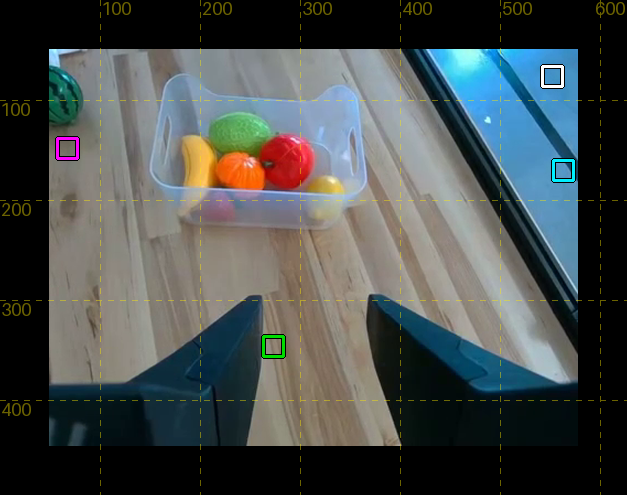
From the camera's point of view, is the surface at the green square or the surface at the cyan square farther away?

surface at the cyan square

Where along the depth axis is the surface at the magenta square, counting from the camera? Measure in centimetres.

38.7

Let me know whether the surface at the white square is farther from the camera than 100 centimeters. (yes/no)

Yes.

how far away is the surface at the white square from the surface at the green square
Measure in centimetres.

233.9

